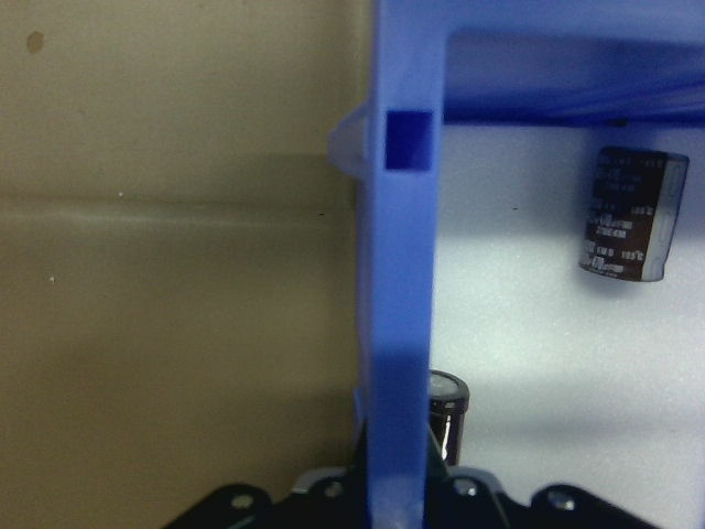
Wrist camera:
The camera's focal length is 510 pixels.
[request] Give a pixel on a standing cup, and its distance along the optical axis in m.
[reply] not in this picture
[request] From the camera, how far is the blue wall @ (402, 332)? In m, please. Leave out the unit.
[reply] 0.091
